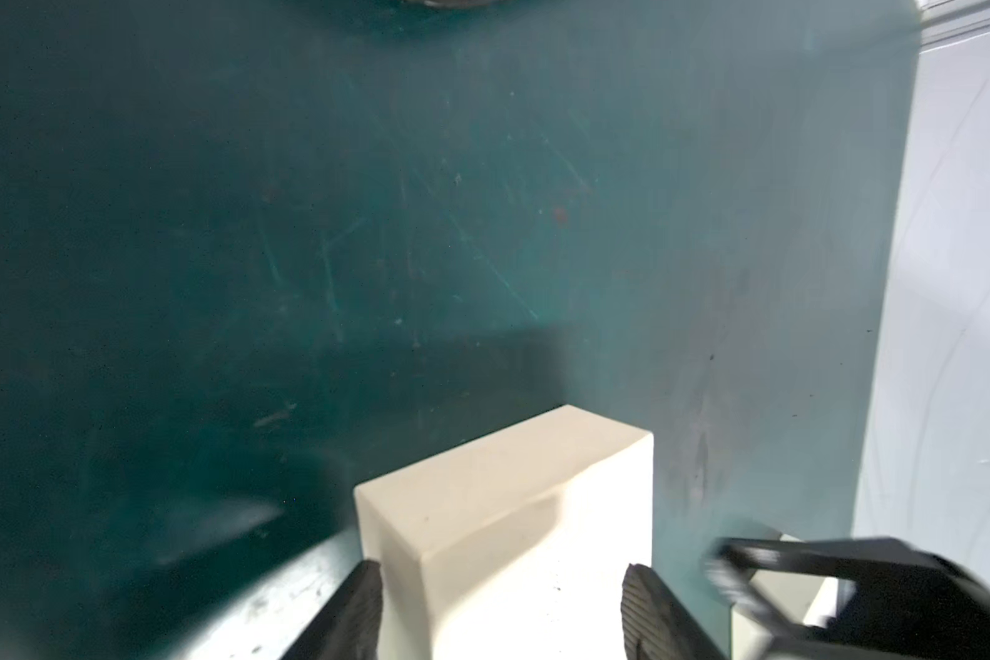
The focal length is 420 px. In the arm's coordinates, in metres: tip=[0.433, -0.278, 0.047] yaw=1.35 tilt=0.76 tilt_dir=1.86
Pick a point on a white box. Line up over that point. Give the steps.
White box: at (503, 532)
Spot straight below the gripper: (504, 589)
Offset right in the picture ≈ -0.001 m
Offset up in the picture ≈ 0.014 m
Picture right, in the arm's axes = (cos(yaw), sin(yaw)) = (cos(1.35), sin(1.35)) = (0.219, 0.976)
Picture up, in the arm's axes = (-sin(yaw), cos(yaw)) = (-0.976, 0.219)
Move = offset right × picture right + offset up × picture up = -0.001 × (0.219, 0.976) + 0.014 × (-0.976, 0.219) = (-0.014, 0.002) m
New position = tip + move = (0.433, -0.278) + (-0.014, 0.002) = (0.419, -0.276) m
Distance to move = √((-0.014)² + 0.002²) = 0.014 m
Lined up before the move (within 0.02 m)? 0.014 < 0.02, so yes
